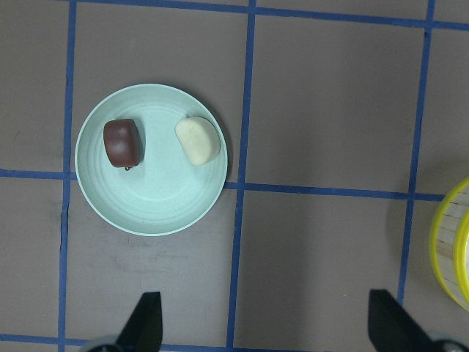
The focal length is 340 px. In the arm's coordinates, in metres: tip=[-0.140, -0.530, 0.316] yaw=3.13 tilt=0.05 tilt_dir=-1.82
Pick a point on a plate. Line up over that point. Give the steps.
Plate: at (157, 198)
Where the gripper would land: (242, 205)
Gap right in the picture ~ -0.119 m
Gap up in the picture ~ 0.012 m
Picture right, in the arm's axes = (cos(yaw), sin(yaw)) = (cos(3.13), sin(3.13)) = (-1.000, 0.012)
Picture up, in the arm's axes = (-sin(yaw), cos(yaw)) = (-0.012, -1.000)
Move = gap right * picture right + gap up * picture up = -0.119 * (-1.000, 0.012) + 0.012 * (-0.012, -1.000) = (0.119, -0.013) m
Target = tip + move = (-0.140, -0.530) + (0.119, -0.013) = (-0.021, -0.543) m
Distance to move = sqrt(0.119**2 + (-0.013)**2) = 0.120 m
Already lined up (within 0.02 m)? 0.120 >= 0.02, so no
